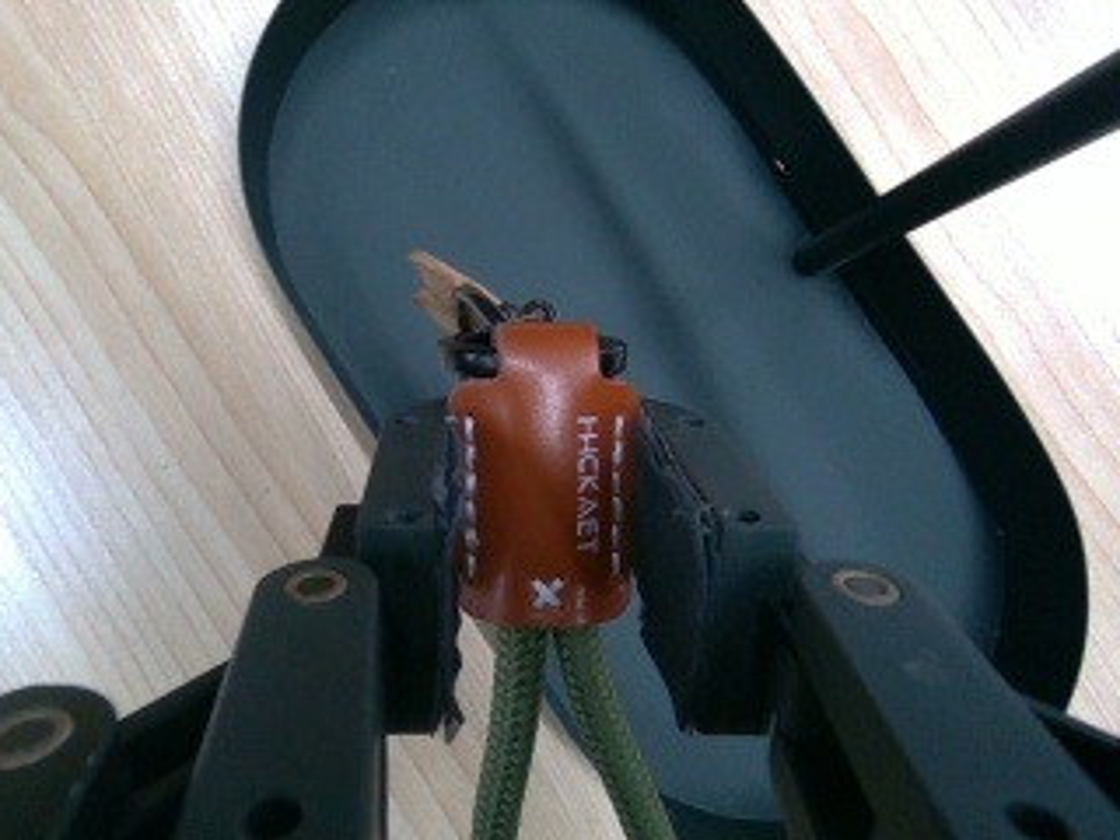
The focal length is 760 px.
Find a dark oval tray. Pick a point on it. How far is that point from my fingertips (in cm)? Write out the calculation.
Where the fingertips would meet: pixel (538, 463), depth: about 11.2 cm
Dark oval tray: pixel (579, 145), depth: about 23.9 cm
Ahead = object depth - fingertip depth = 23.9 - 11.2 = 12.7 cm
Right of the fingertips: about 2.3 cm
Down from the fingertips: about -9.3 cm
Total distance = sqrt(ahead^2 + right^2 + down^2) = sqrt(12.7^2 + 2.3^2 + (-9.3)^2) = 15.9 cm
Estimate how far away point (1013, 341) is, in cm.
24.1
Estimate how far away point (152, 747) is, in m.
0.063
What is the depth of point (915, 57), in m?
0.246
